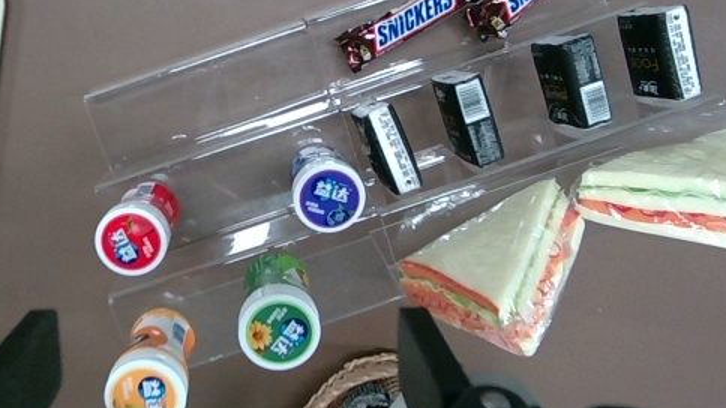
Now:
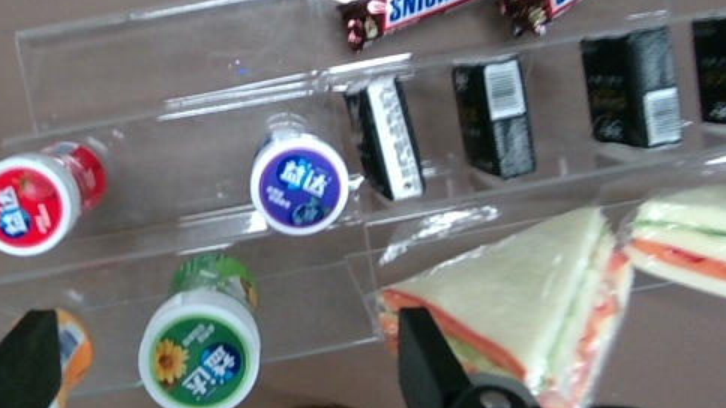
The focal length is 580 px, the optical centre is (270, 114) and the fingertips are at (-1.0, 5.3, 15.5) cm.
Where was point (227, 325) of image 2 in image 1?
[294, 306]
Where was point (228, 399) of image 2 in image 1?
[303, 355]
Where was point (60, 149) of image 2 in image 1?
[142, 189]
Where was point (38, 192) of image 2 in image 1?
[141, 229]
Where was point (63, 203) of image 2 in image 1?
[160, 234]
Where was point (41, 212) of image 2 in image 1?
[145, 243]
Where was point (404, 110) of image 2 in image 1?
[398, 127]
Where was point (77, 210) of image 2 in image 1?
[168, 236]
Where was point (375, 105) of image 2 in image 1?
[376, 126]
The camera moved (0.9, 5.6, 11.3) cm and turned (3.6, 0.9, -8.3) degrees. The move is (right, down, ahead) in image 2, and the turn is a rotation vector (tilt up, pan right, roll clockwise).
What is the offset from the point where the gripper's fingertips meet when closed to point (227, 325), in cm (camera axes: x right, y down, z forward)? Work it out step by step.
Same point in image 1: (294, 306)
Lens distortion: small
Corrected for the turn = (294, 306) rotated by (-3.6, -0.9, 8.3) degrees = (254, 348)
Shift in x = 254 - 227 = 27 px
Pixels from centre = 254 - 270 = -16 px
Depth = (focal length * move right - pixels from centre * move ahead) / shift = (580 * 0.9 - (-16) * 11.3) / 27 = (522 - (-180.8)) / 27 = 702.8 / 27 = 26.0 cm
Right of the camera = (x - centre x) * depth / focal length = (227 - 270) * 26.0 / 580 = -1.9 cm
Down from the camera = (y - centre y) * depth / focal length = (325 - 114) * 26.0 / 580 = 9.5 cm
Offset = (right, down, depth) - fingertips = (-1.9, 9.5, 26.0) - (-1.0, 5.3, 15.5) = (-0.9, 4.2, 10.5) cm
Between the fingers? no
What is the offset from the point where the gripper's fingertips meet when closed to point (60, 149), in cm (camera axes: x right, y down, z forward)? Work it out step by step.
Same point in image 1: (142, 189)
Lens distortion: small
Corrected for the turn = (142, 189) rotated by (-3.6, -0.9, 8.3) degrees = (119, 206)
Shift in x = 119 - 60 = 59 px
Pixels from centre = 119 - 270 = -151 px
Depth = (focal length * move right - pixels from centre * move ahead) / shift = (580 * 0.9 - (-151) * 11.3) / 59 = (522 - (-1706.3)) / 59 = 2228.3 / 59 = 37.8 cm
Right of the camera = (x - centre x) * depth / focal length = (60 - 270) * 37.8 / 580 = -13.7 cm
Down from the camera = (y - centre y) * depth / focal length = (149 - 114) * 37.8 / 580 = 2.3 cm
Offset = (right, down, depth) - fingertips = (-13.7, 2.3, 37.8) - (-1.0, 5.3, 15.5) = (-12.7, -3.0, 22.3) cm
Between the fingers? no
